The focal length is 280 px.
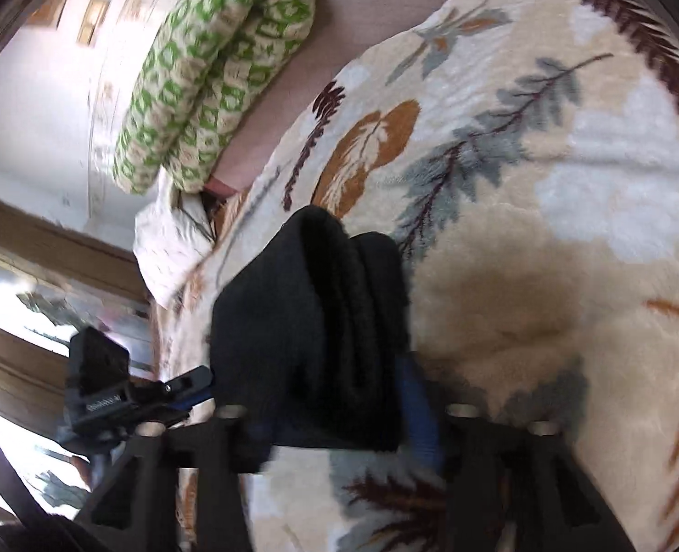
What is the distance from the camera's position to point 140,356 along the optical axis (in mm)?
1034

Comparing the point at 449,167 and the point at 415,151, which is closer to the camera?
the point at 449,167

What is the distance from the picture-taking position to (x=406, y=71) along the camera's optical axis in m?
0.21

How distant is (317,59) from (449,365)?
1.391 ft

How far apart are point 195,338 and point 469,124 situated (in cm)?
54.7

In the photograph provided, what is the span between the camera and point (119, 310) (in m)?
1.03

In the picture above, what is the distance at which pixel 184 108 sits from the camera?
31.2 cm

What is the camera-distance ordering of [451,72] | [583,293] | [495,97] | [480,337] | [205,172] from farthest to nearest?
[205,172], [451,72], [495,97], [480,337], [583,293]

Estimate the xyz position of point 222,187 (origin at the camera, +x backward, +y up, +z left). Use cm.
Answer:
(-56.0, 19.4, 25.6)

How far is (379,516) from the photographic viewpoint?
9.3 centimetres

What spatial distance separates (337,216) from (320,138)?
160 millimetres

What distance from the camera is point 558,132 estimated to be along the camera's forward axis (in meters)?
0.08

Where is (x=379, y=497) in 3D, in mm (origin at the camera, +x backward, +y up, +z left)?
(-99, -102, -18)

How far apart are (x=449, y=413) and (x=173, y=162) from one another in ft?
1.89

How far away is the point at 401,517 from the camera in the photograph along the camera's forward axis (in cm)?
8.6

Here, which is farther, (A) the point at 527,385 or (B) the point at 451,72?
(B) the point at 451,72

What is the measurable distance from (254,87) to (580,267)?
426 millimetres

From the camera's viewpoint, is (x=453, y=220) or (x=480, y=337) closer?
(x=480, y=337)

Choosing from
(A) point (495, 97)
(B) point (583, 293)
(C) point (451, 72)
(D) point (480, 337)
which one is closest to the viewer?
(B) point (583, 293)

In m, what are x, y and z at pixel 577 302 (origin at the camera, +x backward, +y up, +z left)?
(-0.069, -0.008, -0.080)

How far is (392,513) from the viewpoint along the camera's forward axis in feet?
0.30

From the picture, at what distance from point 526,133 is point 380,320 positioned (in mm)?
115

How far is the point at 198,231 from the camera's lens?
1.806 ft
